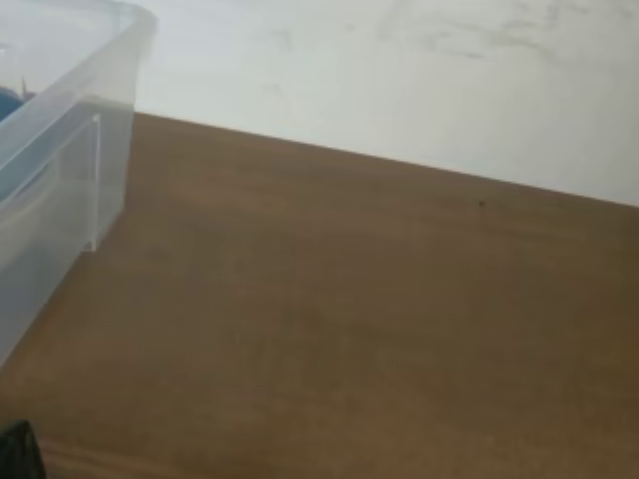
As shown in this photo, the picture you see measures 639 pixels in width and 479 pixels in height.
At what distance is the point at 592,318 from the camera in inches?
17.47

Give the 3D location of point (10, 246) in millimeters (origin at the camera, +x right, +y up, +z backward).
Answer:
(-139, -3, -299)

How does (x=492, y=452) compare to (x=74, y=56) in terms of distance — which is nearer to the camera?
(x=492, y=452)

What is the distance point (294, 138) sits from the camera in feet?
2.060

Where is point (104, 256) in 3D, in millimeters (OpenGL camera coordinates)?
(-136, -11, -422)

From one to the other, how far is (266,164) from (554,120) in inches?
10.60

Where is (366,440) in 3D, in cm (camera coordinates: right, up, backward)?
(2.4, -9.9, -32.3)

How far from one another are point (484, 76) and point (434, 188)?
11.2 cm

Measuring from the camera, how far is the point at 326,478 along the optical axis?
0.301 metres

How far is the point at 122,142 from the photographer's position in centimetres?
43.0

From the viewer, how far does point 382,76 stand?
0.590 m

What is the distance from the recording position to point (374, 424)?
33.2cm

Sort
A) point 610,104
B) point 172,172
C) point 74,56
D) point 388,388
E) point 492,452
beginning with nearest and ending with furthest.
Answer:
point 492,452 → point 388,388 → point 74,56 → point 172,172 → point 610,104

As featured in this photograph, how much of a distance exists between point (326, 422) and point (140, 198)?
0.801 feet

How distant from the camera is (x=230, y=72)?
60.5 centimetres

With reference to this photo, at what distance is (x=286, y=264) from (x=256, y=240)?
35mm

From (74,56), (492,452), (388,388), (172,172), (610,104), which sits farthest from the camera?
(610,104)

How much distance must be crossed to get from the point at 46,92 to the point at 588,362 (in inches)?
13.42

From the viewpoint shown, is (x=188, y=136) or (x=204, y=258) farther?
(x=188, y=136)

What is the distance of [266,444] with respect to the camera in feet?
1.027

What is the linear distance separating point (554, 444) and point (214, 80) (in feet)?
1.430

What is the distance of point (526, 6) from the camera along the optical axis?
0.545 metres
